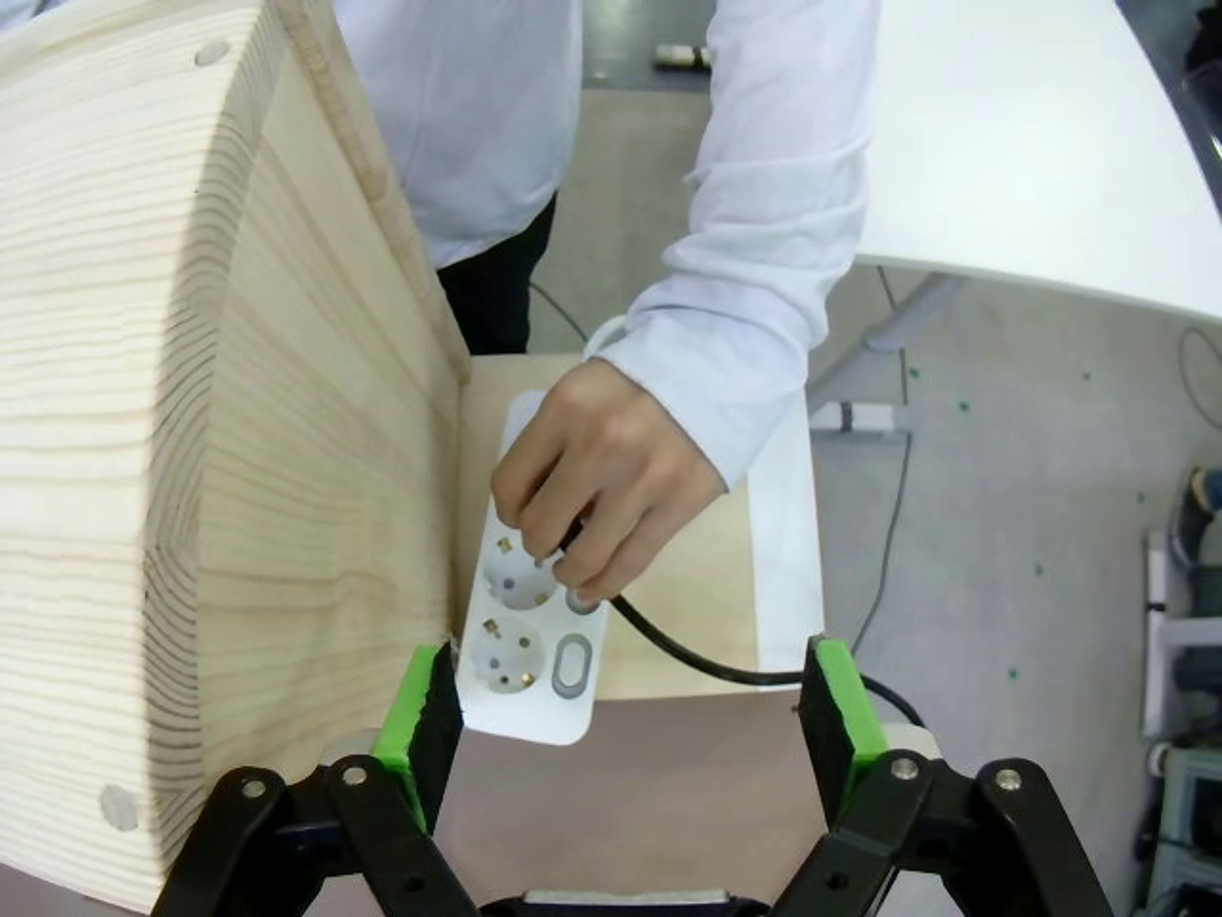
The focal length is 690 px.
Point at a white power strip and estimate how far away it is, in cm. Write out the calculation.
Location: (531, 644)
Edges: (466, 613), (601, 636)
Size in the image = √((601 - 466)² + (636 - 613)²) = 137 px
Real size ≈ 6.8 cm
Distance from the camera = focal length × real size / size in the image = 690 × 6.8 / 137 = 34.2 cm
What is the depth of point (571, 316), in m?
1.381
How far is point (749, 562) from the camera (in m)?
0.377
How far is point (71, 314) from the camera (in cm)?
8.9
